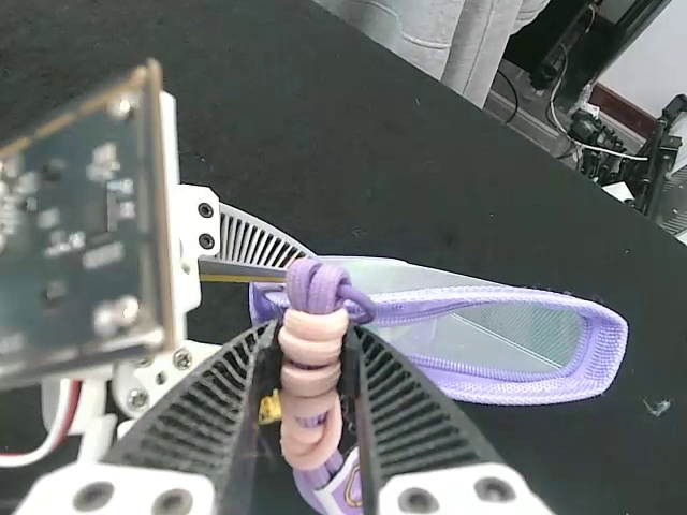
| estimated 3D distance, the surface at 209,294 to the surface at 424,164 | 0.21 m. |
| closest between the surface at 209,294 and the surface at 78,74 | The surface at 209,294. |
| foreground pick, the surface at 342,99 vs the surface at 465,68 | The surface at 342,99. |
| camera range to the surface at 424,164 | 0.42 m. |
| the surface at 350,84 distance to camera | 0.44 m. |
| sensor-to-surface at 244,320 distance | 0.33 m. |
